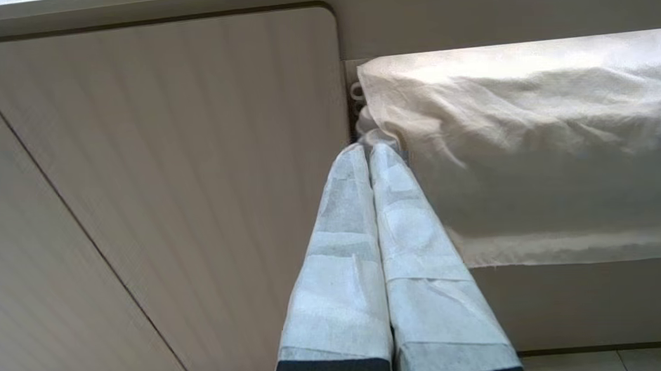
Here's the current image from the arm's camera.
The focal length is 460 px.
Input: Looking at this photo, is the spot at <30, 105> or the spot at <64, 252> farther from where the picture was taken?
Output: spot at <64, 252>
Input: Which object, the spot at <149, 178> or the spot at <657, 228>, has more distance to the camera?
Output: spot at <657, 228>
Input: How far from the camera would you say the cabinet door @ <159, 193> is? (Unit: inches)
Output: 25.1
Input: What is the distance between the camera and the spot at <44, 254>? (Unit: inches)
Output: 28.8
